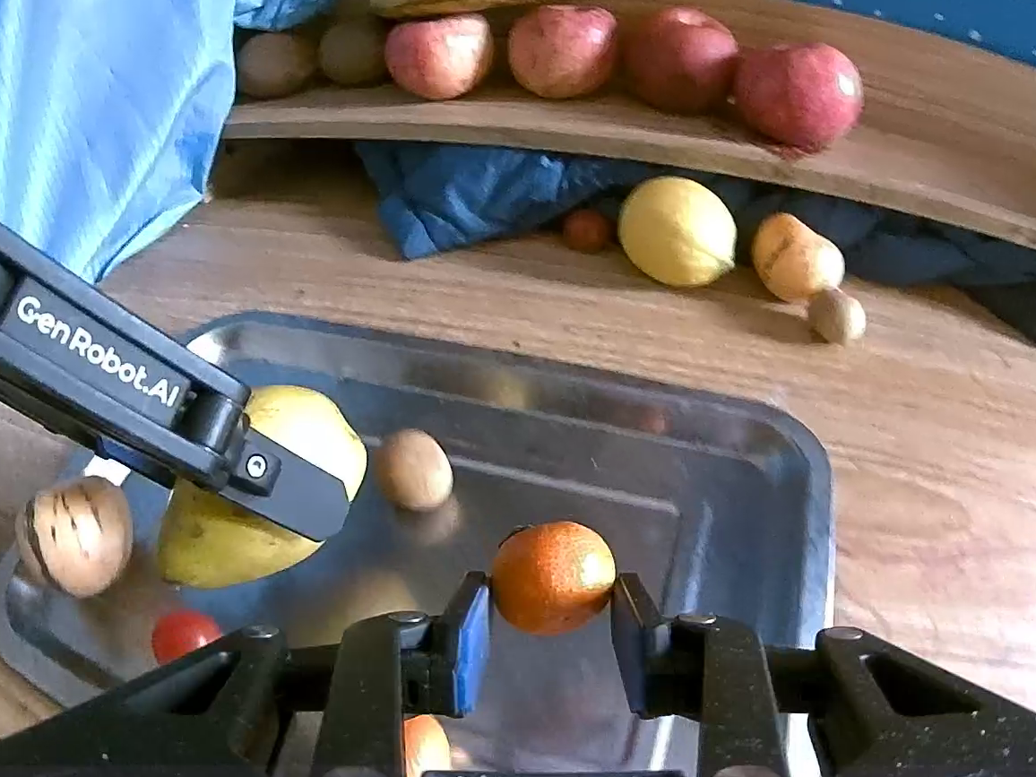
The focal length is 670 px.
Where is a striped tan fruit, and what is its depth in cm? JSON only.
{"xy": [76, 534], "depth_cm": 18.5}
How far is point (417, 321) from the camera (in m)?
0.326
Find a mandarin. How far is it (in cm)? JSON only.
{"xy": [556, 576], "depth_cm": 13.3}
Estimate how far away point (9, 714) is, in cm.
17.2
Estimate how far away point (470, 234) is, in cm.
36.4
